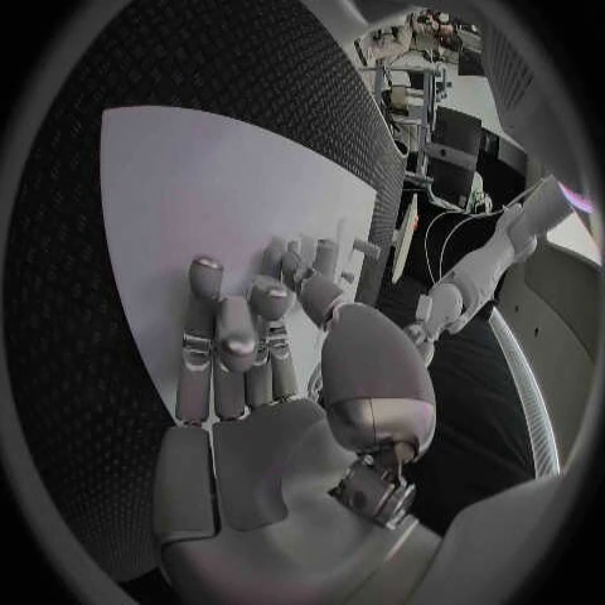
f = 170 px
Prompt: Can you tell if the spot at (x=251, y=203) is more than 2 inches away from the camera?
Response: Yep

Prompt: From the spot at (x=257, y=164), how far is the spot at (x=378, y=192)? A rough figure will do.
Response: 13 inches

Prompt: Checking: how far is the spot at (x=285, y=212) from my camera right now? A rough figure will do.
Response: 5 inches

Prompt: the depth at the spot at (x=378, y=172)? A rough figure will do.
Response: 11 inches

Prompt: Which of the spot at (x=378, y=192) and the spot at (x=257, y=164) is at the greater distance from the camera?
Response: The spot at (x=378, y=192)

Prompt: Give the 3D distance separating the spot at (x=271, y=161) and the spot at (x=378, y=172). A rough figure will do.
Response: 12 inches

